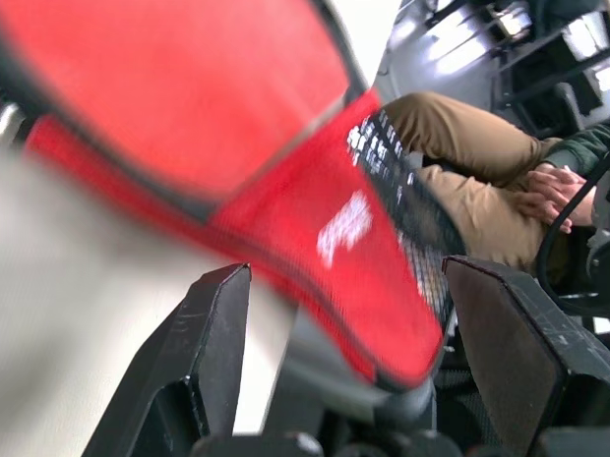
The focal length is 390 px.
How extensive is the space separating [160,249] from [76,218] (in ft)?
0.101

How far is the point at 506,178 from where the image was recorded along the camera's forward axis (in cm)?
91.5

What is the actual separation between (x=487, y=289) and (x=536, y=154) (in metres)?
0.992

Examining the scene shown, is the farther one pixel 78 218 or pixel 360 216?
pixel 360 216

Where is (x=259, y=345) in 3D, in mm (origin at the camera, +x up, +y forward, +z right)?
(-49, 159, -19)

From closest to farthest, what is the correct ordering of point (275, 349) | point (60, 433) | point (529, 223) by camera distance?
point (60, 433), point (275, 349), point (529, 223)

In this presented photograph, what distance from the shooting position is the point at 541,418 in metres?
0.062

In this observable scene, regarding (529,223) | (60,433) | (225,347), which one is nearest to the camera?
(225,347)

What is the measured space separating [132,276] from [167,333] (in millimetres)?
83

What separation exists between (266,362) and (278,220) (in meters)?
0.060

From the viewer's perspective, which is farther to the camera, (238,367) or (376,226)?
(376,226)

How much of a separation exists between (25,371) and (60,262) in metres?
0.036

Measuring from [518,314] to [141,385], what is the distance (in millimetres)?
67

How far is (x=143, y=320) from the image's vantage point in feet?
0.462

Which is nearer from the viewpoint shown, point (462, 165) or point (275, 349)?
point (275, 349)

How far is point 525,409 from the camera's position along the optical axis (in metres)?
0.066

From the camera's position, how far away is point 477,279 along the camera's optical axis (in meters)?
0.089

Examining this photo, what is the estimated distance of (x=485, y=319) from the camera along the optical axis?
83 mm

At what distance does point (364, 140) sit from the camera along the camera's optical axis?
20.4cm

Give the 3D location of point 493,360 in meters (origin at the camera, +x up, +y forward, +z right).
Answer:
(-0.028, 0.078, 0.040)

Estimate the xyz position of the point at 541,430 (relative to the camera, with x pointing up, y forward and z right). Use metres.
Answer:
(-0.034, 0.062, 0.040)

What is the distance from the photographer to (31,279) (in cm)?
12.4

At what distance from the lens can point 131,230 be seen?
0.467ft
